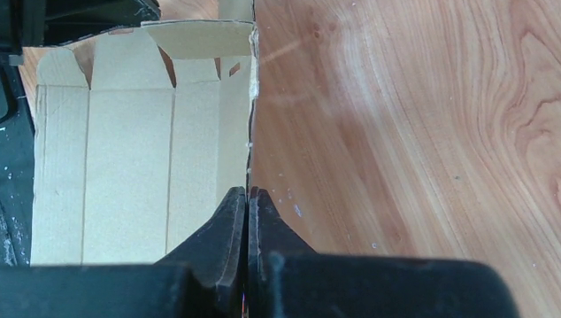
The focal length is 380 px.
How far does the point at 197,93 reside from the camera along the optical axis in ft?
0.902

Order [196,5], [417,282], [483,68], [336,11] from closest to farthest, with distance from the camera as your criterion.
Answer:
[417,282] → [483,68] → [336,11] → [196,5]

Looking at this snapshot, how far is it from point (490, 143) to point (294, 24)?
143 mm

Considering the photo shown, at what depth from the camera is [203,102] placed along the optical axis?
27.4 cm

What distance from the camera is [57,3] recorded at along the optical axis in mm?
188

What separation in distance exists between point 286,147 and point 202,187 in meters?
0.069

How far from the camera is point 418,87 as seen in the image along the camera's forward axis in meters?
0.241

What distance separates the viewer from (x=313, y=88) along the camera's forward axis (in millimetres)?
260

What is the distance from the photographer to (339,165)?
25.6 centimetres

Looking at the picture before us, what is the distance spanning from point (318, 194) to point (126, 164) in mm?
147

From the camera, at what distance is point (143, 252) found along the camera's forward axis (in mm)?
285

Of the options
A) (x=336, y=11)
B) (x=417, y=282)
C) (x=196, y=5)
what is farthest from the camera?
(x=196, y=5)

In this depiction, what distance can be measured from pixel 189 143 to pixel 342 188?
0.115 metres

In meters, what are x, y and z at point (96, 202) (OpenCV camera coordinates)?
(-0.146, 0.034, 0.288)

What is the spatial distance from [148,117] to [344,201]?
156 millimetres

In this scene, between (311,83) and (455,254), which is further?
(311,83)

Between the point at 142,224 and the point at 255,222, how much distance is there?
0.207 meters

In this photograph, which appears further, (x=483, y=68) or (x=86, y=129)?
(x=86, y=129)

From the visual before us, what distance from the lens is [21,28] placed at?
178 mm

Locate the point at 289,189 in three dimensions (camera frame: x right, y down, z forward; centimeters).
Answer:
(0.6, 2.1, 26.5)

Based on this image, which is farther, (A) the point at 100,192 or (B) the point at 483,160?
(A) the point at 100,192

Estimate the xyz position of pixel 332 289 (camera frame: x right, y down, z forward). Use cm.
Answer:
(0.4, 1.1, 3.3)

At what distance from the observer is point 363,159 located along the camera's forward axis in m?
0.251
